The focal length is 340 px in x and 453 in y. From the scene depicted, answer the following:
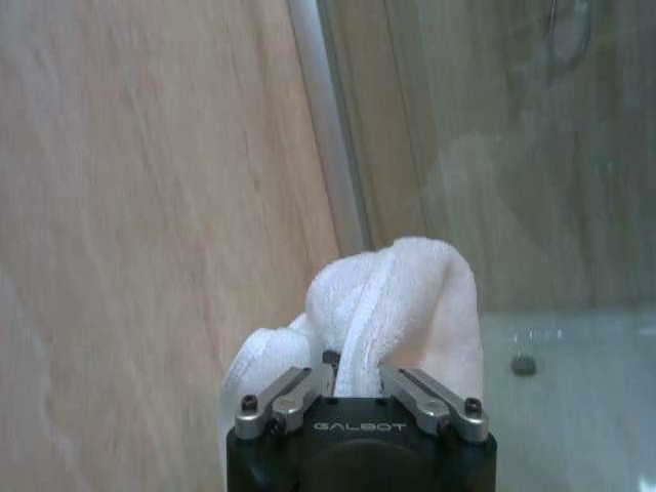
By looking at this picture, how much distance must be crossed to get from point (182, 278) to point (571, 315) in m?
1.274

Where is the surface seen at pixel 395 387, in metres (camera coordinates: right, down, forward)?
(0.030, 0.050, 0.158)

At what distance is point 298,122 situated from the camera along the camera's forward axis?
0.429m

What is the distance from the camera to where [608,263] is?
104.4 centimetres

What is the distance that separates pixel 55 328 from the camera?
8.33 inches

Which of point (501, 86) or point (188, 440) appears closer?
point (188, 440)

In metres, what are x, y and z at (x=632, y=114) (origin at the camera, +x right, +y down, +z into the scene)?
(0.858, -0.286, 0.944)

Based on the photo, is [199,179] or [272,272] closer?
[199,179]

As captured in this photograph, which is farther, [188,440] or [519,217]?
[519,217]

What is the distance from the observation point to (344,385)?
0.177 metres

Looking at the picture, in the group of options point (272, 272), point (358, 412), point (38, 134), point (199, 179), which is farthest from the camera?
point (272, 272)

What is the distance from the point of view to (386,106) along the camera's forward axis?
458 mm

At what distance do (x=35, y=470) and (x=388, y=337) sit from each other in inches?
8.80

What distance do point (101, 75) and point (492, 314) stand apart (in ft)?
4.240

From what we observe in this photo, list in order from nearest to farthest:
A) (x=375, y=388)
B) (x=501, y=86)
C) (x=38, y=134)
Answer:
1. (x=375, y=388)
2. (x=38, y=134)
3. (x=501, y=86)

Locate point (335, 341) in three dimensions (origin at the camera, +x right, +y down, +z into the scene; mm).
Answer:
(2, 43, 204)

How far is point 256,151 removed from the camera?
36.4cm

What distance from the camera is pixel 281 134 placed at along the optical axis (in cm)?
40.0

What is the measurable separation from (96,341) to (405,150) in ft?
1.287

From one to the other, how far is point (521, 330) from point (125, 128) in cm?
127.3

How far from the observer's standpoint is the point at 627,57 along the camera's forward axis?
92.7 cm

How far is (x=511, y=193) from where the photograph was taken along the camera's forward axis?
1.135 meters

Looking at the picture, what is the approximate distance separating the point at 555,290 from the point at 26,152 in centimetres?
134.3
